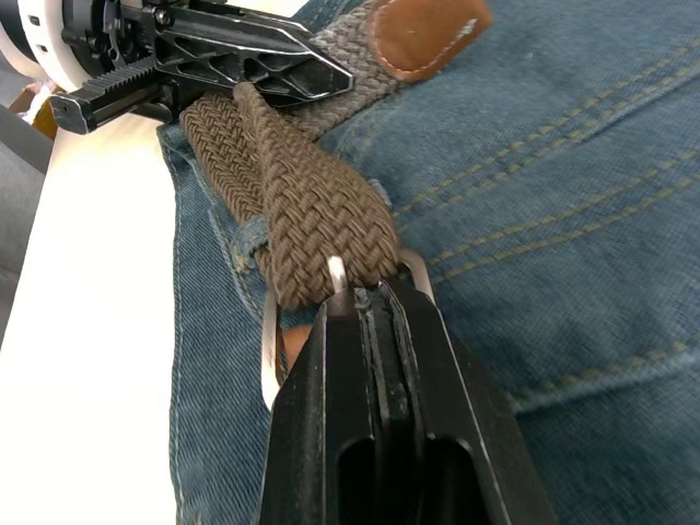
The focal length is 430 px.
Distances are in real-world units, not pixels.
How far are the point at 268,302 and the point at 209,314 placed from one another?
0.05 m

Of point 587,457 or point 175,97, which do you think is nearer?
point 587,457

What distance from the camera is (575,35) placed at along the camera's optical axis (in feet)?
0.44

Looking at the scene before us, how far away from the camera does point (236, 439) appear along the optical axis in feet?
0.38

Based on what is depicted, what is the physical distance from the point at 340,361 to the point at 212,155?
0.12m

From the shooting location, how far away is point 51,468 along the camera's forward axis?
162 mm

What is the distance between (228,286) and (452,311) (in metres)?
0.08

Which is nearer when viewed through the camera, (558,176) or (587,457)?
(587,457)

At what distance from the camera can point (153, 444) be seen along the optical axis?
0.469 ft

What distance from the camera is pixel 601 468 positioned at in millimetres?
78

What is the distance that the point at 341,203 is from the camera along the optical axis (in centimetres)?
10.8

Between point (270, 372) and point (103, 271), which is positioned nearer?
point (270, 372)

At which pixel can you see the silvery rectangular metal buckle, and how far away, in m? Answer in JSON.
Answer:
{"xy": [273, 339], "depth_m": 0.098}

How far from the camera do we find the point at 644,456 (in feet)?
0.25

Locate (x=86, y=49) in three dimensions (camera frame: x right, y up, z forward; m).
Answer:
(-0.104, 0.082, 0.167)

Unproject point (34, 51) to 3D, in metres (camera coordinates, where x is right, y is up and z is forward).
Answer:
(-0.132, 0.086, 0.178)

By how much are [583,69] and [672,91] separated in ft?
0.08

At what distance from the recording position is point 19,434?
17.7cm
